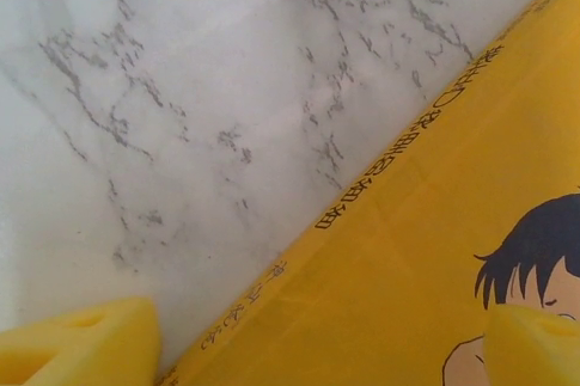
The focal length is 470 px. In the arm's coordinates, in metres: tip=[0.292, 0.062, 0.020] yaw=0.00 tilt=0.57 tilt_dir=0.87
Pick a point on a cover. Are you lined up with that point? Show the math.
Cover: at (416, 279)
Where the gripper would land: (326, 356)
Gap right in the picture ≈ 0.016 m
Gap up in the picture ≈ 0.016 m
Picture right, in the arm's axes = (cos(yaw), sin(yaw)) = (cos(0.00), sin(0.00)) = (1.000, 0.000)
Picture up, in the arm's axes = (-sin(yaw), cos(yaw)) = (0.000, 1.000)
Move = gap right × picture right + gap up × picture up = 0.016 × (1.000, 0.000) + 0.016 × (0.000, 1.000) = (0.016, 0.016) m
Goal = tip + move = (0.292, 0.062) + (0.016, 0.016) = (0.308, 0.078) m
Distance to move = √(0.016² + 0.016²) = 0.023 m
Lined up (within 0.02 m)? 0.023 ≥ 0.02, so no
